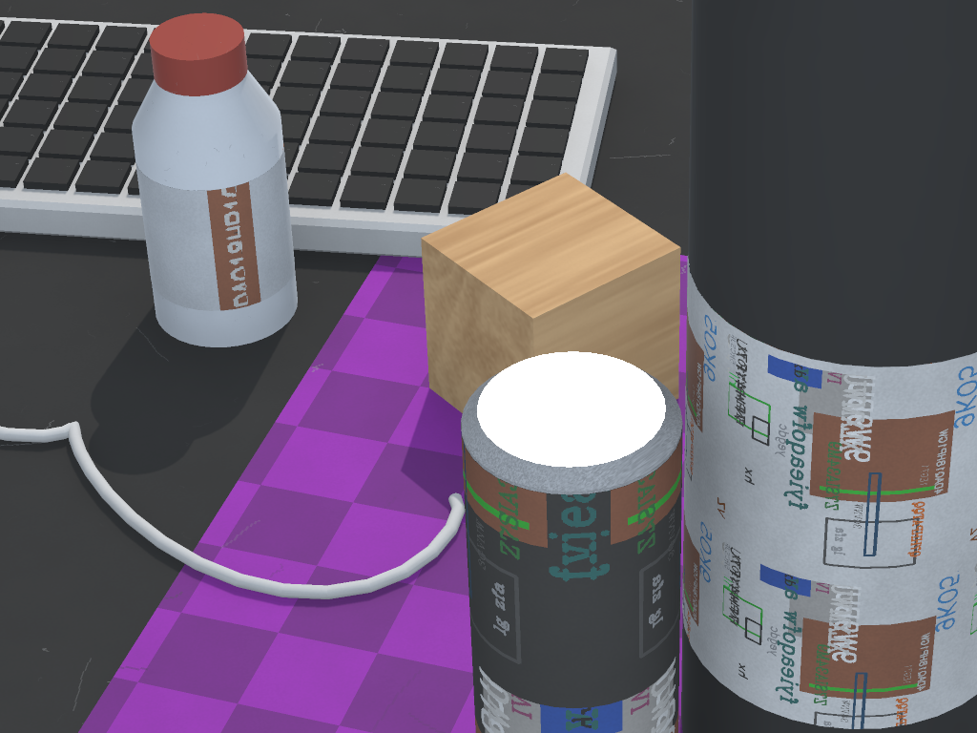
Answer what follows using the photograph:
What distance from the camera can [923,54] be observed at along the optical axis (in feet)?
1.858

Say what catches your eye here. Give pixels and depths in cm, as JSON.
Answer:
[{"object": "bottle", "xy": [213, 188], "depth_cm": 85.4}]

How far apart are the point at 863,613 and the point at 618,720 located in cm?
6.6

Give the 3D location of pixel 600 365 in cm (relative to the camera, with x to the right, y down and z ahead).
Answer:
(2.7, 0.0, 65.2)

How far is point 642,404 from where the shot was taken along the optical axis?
639 millimetres

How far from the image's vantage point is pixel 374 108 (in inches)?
38.47

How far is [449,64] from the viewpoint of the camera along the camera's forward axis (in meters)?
1.001

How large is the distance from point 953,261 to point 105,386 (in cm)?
36.2

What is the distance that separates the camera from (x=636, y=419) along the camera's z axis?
635mm

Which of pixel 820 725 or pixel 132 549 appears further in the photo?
pixel 132 549

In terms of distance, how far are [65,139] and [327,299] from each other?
127mm

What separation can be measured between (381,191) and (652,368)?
13.9cm

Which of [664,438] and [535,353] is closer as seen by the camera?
[664,438]

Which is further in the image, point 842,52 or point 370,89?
point 370,89

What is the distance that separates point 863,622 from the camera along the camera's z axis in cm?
66.0

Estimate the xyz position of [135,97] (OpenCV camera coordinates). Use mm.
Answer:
(-130, -99, 989)

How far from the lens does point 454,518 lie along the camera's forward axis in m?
0.810

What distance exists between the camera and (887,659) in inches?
26.29
